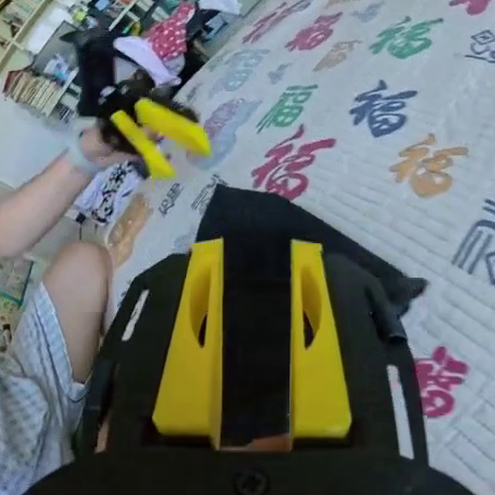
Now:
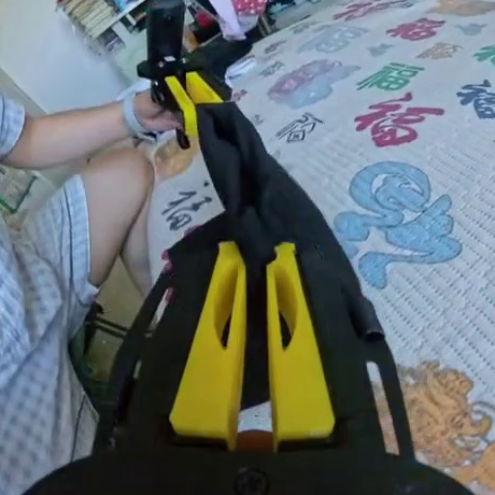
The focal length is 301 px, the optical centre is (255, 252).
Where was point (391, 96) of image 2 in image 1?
[285, 134]
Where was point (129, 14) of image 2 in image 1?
[72, 83]
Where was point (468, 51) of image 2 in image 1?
[364, 44]
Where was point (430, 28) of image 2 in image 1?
[328, 27]
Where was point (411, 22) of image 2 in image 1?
[309, 25]
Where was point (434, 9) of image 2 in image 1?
[332, 0]
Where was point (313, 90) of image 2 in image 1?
[221, 143]
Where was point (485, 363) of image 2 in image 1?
hidden
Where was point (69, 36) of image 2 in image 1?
[25, 118]
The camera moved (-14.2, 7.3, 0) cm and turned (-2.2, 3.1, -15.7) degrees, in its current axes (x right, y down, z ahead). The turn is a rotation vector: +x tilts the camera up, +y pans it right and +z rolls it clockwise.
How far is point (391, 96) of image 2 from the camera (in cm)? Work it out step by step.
Match in image 1: (285, 134)
Lens distortion: too large to triangulate
Depth by eye ≈ 40.0 cm
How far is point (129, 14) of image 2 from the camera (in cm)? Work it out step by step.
Match in image 1: (72, 83)
Lens distortion: too large to triangulate
Depth by eye ≈ 175.5 cm
